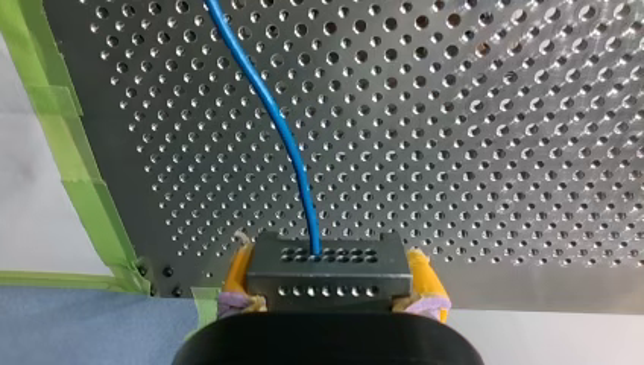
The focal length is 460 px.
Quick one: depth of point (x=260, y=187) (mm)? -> about 397 mm
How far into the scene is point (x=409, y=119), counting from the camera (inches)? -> about 13.4 in
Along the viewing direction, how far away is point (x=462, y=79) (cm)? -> about 31.8 cm
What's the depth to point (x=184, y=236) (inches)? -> about 17.5 in
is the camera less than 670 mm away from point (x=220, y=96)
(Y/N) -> Y
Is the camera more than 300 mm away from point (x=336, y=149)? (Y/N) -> Y
